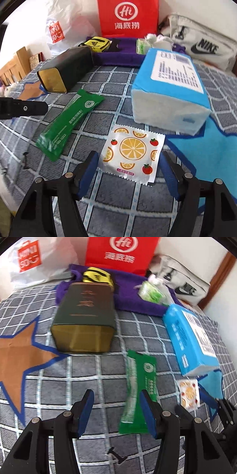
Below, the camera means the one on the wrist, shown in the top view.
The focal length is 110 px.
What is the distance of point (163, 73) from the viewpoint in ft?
0.392

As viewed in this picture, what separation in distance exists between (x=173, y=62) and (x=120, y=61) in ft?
0.443

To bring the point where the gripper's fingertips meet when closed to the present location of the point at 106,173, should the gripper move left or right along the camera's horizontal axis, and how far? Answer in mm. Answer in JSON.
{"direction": "left", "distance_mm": 27}

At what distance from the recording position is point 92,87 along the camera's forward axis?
0.205 metres

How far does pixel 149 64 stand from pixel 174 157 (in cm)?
12.2

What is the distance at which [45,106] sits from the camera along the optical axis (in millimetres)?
129

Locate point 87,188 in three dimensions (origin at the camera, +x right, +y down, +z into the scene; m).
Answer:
(-0.026, 0.055, 0.075)

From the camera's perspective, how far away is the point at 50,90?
0.715ft

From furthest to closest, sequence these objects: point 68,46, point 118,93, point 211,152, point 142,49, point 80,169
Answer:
point 68,46 > point 142,49 > point 118,93 > point 211,152 > point 80,169

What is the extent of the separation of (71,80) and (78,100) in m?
0.061

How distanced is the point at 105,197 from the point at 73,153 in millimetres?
63

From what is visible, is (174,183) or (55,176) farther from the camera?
(55,176)

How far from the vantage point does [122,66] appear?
0.248 meters

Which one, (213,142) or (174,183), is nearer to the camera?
(174,183)

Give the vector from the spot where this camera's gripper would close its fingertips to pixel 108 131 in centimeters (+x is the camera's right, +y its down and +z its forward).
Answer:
(-2.5, -2.7, 1.5)

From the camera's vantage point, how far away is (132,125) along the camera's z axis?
0.468ft

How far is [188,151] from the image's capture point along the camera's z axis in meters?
0.110

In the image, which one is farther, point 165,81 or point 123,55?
point 123,55

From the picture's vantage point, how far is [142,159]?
114 mm

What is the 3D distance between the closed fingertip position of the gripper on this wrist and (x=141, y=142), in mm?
20

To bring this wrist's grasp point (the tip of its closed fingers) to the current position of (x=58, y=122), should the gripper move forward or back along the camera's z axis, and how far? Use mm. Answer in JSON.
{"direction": "forward", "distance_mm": 20}

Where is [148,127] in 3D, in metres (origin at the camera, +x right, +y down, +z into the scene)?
(0.038, 0.011, 0.140)

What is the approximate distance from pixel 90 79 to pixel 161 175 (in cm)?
21.9

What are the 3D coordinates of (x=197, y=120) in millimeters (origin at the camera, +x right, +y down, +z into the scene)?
(89, 1, 103)

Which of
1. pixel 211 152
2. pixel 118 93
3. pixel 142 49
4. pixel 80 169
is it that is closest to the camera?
pixel 80 169

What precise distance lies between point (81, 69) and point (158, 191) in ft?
0.852

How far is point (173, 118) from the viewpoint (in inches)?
4.59
